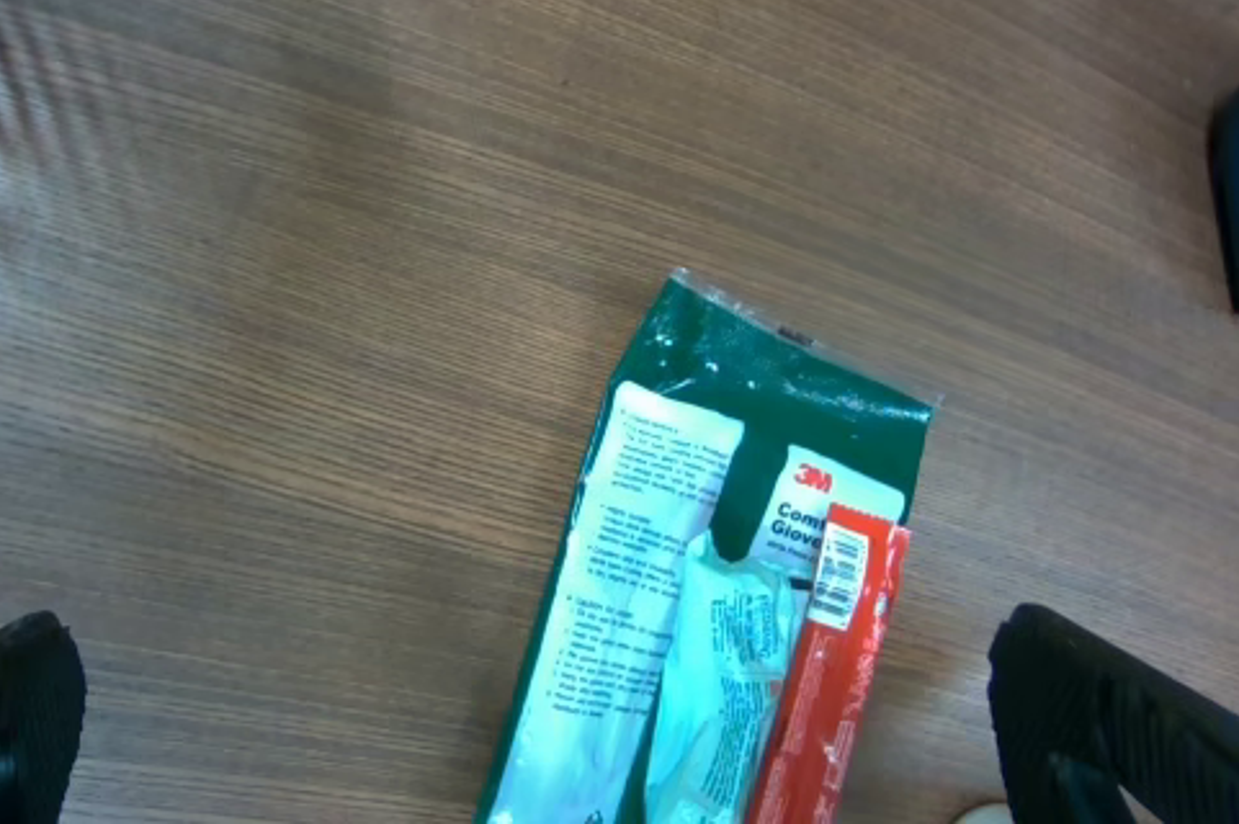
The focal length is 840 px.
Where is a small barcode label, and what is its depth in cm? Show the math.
Pixel: (843, 565)
Edge pixels: (829, 624), (850, 532)
Apparent size = √((850 − 829)² + (624 − 532)²) = 94 px
Actual size ≈ 3.1 cm
Distance = focal length × actual size ÷ apparent size = 840 × 3.1 ÷ 94 = 27.7 cm
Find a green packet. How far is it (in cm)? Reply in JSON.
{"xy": [750, 436], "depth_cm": 31.3}
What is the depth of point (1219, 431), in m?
0.40
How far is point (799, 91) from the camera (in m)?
0.34
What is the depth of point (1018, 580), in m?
0.36
